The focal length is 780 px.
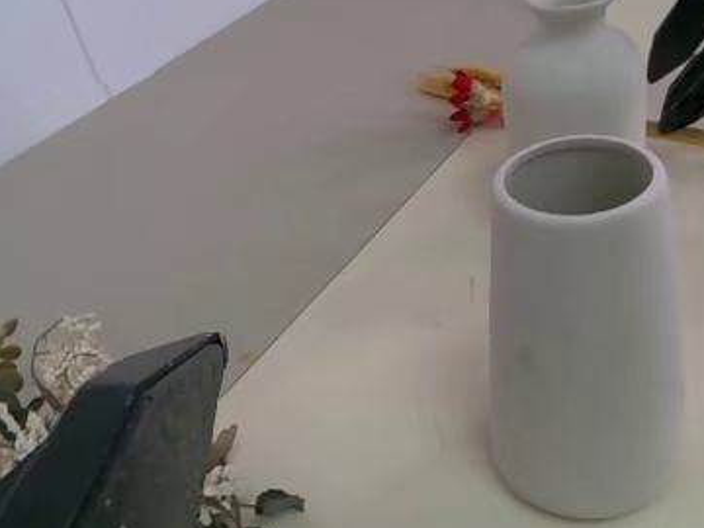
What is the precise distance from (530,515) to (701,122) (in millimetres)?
330

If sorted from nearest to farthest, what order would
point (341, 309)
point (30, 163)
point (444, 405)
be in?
point (444, 405) < point (341, 309) < point (30, 163)

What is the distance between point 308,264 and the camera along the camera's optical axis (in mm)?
481

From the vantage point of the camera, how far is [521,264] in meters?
0.25

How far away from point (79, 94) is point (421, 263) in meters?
0.44

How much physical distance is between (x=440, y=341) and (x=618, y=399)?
0.15 m

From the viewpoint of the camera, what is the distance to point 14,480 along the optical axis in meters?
0.07

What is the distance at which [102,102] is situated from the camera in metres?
0.77

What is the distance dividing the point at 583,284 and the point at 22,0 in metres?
0.61

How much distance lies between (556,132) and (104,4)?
0.52m

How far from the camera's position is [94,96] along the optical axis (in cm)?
75.8

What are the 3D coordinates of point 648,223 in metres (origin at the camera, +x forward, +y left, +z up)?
(0.233, -0.091, 0.012)

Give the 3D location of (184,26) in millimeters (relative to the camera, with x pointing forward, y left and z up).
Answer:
(830, 173, 247)

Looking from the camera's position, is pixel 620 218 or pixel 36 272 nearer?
pixel 620 218

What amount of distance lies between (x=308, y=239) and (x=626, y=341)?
28.3cm

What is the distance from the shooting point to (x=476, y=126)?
573 millimetres

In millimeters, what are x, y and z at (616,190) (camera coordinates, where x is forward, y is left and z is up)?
(261, -91, 25)

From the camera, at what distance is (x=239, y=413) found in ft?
1.27

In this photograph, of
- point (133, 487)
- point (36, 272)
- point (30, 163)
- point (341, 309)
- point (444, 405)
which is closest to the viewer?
point (133, 487)

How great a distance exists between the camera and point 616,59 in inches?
14.82

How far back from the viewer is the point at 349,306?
43.9 cm

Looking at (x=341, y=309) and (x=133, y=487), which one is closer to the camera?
(x=133, y=487)
